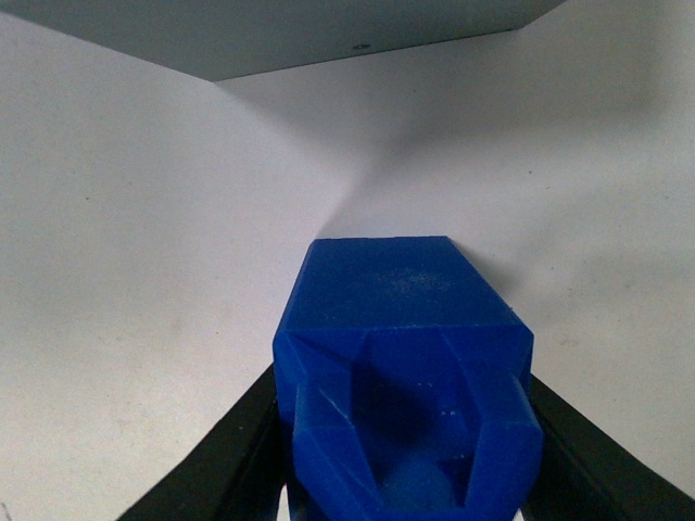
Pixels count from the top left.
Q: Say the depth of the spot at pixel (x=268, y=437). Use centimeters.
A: Maybe 7.2 centimetres.
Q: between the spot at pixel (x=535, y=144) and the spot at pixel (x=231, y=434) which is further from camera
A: The farther one is the spot at pixel (x=535, y=144).
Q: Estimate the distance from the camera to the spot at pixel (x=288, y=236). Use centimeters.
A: Its depth is about 14.2 centimetres.
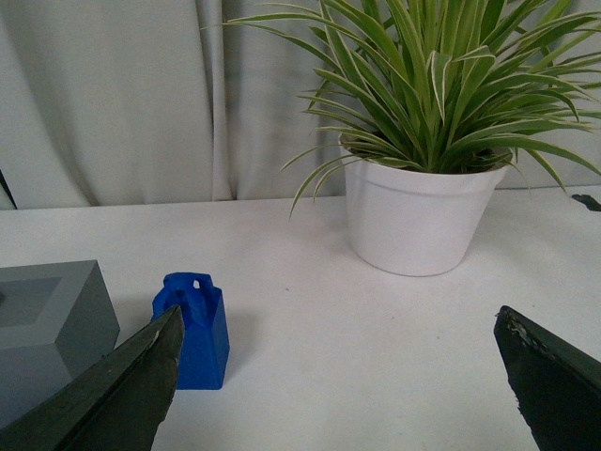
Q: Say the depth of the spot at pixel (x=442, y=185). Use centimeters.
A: Maybe 34.7 centimetres.
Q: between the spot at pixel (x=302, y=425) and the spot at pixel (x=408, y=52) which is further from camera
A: The farther one is the spot at pixel (x=408, y=52).
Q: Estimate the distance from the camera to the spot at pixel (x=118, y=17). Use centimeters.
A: Its depth is about 44.4 centimetres.
